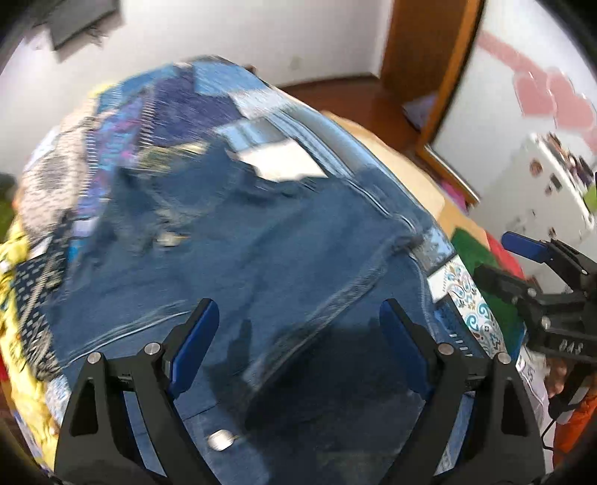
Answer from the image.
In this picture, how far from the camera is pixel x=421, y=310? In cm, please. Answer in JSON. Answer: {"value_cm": 18.4}
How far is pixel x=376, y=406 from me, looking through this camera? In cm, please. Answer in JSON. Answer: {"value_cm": 13.7}
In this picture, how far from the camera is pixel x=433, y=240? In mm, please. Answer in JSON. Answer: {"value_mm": 236}
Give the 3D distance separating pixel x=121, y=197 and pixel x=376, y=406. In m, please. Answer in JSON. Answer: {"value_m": 0.325}
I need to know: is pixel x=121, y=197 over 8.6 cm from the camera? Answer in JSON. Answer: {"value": true}
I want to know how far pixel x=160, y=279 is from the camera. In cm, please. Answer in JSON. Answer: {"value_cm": 20.0}
